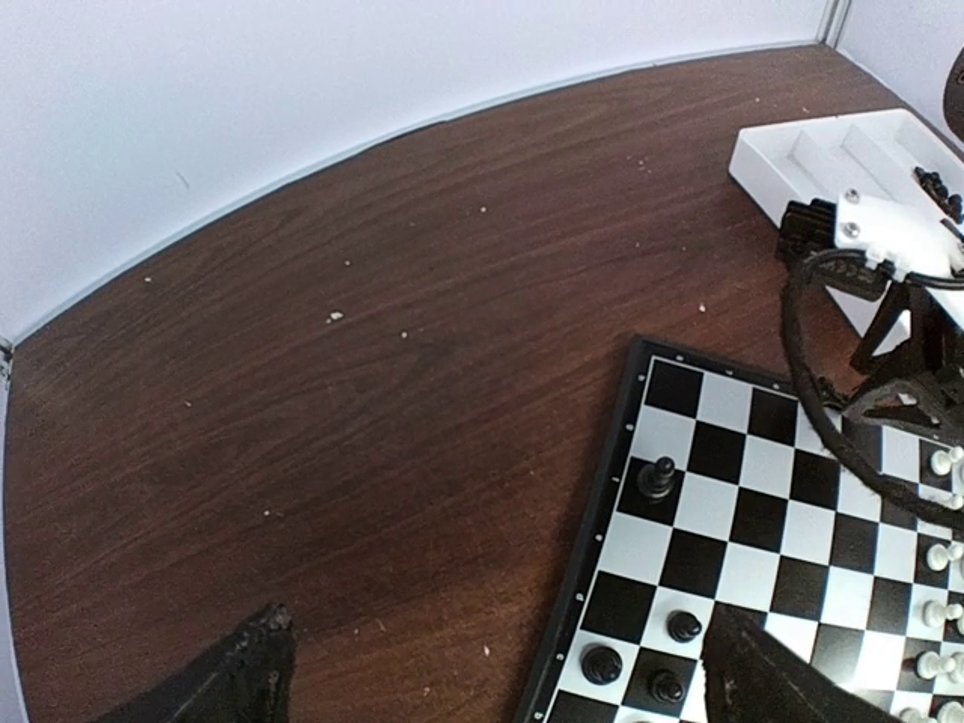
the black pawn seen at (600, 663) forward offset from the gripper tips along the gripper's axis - 7 centimeters
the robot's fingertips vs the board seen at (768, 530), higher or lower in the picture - Lower
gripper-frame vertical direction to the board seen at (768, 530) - Down
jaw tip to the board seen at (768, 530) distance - 21 centimeters
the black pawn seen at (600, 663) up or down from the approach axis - Down
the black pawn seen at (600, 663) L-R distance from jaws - Right 5 centimeters
